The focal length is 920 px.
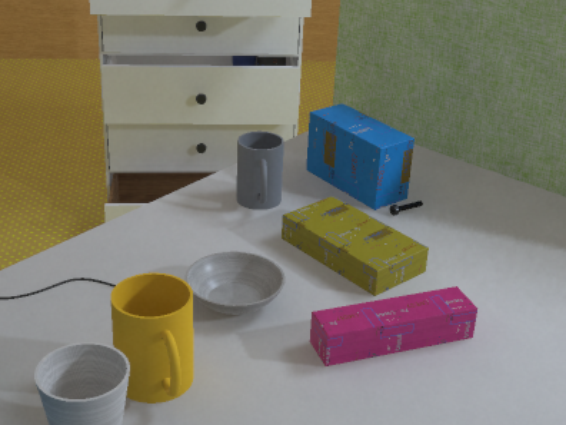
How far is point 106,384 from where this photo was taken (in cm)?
89.1

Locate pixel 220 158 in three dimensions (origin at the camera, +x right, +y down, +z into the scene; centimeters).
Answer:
(-16.9, -14.8, 249.6)

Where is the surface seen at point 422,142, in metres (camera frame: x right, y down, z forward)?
(0.229, -0.115, 1.519)

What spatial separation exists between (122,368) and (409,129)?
803 mm

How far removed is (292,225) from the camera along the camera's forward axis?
121.2cm

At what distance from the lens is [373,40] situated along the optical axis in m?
1.51

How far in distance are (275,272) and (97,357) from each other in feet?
0.96

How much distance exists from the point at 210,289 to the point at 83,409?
0.32 m

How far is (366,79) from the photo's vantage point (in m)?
1.55

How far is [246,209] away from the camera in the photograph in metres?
1.31

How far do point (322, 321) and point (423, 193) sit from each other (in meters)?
0.43

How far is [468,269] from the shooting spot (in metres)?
1.19

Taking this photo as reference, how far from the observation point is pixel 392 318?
101.4cm

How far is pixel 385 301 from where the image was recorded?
3.422ft
